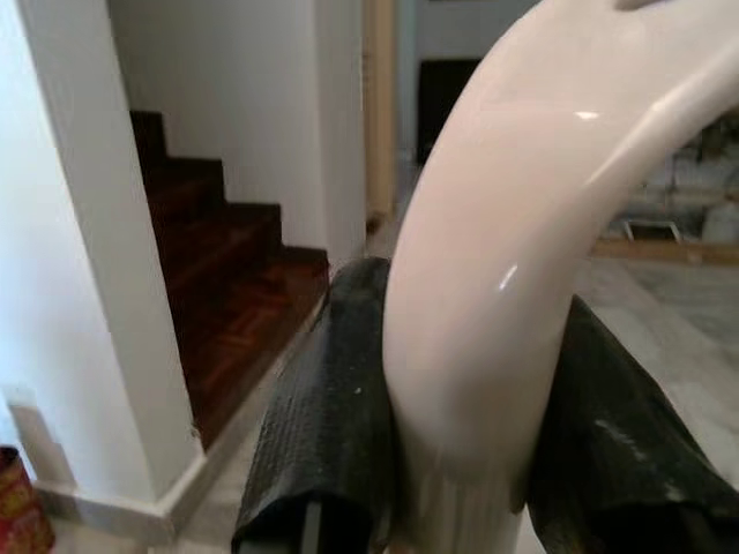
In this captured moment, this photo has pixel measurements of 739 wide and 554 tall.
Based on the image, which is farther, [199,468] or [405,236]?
[199,468]

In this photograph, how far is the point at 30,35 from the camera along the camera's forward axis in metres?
0.58

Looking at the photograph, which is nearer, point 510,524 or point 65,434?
point 510,524

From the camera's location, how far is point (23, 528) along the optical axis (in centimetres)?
84.5

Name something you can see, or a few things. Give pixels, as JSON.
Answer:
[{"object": "dustpan handle", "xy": [507, 266]}]

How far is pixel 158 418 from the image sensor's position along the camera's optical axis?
0.86 metres

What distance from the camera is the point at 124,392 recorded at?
78.2 cm

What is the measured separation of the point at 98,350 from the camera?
75.9cm

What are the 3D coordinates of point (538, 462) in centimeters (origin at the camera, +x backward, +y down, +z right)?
(-6.1, 2.6, 2.2)

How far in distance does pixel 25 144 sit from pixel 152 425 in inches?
19.97

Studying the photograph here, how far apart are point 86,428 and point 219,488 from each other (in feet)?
1.09

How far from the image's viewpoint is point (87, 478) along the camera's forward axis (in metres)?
0.90

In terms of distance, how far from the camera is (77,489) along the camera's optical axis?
0.92m

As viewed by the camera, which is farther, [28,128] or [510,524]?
[28,128]

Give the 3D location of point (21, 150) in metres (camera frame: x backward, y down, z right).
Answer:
(-0.643, -0.161, -0.480)

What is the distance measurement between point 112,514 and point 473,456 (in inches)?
43.21

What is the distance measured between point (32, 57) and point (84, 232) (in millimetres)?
233

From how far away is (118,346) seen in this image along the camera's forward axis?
76.1 centimetres
